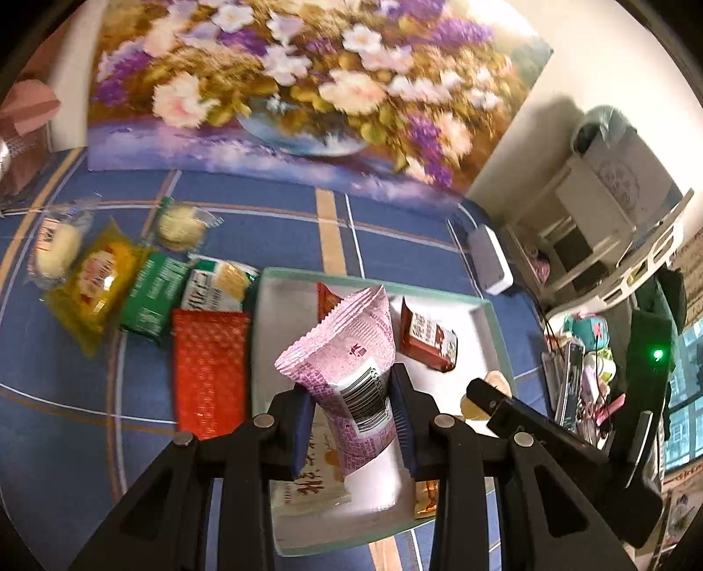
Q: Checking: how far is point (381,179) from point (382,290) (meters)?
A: 0.280 m
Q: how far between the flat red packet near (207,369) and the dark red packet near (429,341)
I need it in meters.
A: 0.204 m
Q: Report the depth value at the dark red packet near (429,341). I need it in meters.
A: 0.261 m
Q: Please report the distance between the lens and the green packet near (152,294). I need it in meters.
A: 0.174 m
